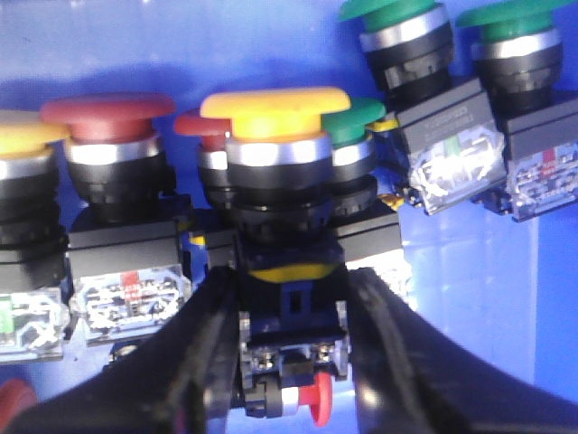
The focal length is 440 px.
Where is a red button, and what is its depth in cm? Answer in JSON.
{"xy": [107, 117], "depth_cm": 11.7}
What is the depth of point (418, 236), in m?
0.185
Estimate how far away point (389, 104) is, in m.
0.144
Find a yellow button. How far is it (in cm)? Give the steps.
Location: (275, 115)
Endpoints: (274, 89), (277, 141)
Apparent span = √((277 - 274)² + (141 - 89)²) = 52 px
Actual span ≈ 1.2 cm
Distance = focal length × actual span / apparent span = 440 × 1.2 / 52 = 10.2 cm
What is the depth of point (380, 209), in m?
0.140
